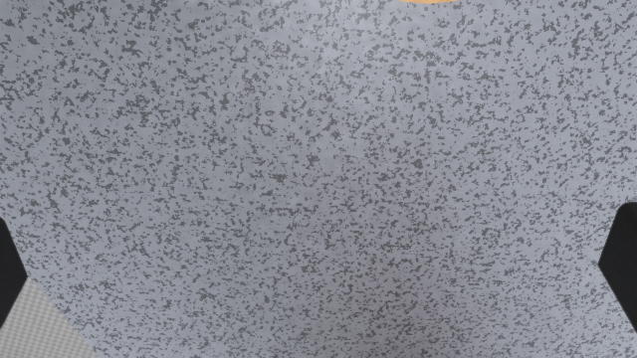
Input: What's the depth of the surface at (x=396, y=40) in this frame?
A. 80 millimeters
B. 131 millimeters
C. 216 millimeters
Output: C
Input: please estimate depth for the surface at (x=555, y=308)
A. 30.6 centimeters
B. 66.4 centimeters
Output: A
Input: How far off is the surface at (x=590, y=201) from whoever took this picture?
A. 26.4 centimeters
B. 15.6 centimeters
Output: A
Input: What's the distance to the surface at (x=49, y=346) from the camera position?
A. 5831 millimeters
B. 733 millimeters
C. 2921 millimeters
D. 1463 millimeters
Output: D
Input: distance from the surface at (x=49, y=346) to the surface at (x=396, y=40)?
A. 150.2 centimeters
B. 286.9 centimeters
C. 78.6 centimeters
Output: A
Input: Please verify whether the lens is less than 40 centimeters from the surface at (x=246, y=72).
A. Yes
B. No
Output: A
